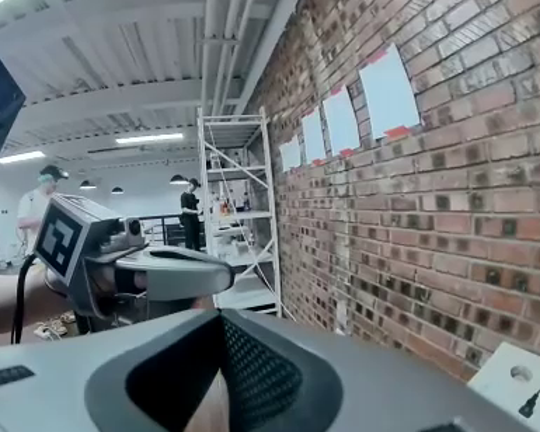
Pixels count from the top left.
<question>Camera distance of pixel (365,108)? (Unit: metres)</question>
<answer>0.791 m</answer>
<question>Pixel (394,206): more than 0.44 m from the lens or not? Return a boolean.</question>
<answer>true</answer>
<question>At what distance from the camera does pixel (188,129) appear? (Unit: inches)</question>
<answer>133.1 in</answer>
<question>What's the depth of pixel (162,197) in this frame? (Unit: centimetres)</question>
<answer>362.7 cm</answer>
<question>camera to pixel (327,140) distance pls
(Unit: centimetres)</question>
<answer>107.3 cm</answer>
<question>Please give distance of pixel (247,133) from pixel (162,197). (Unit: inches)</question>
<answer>96.1 in</answer>
